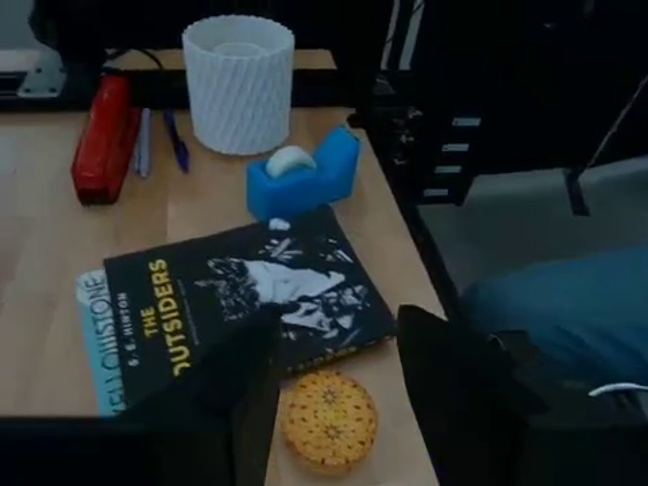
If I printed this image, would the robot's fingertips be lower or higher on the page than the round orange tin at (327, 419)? higher
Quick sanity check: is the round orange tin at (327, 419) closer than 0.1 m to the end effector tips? no
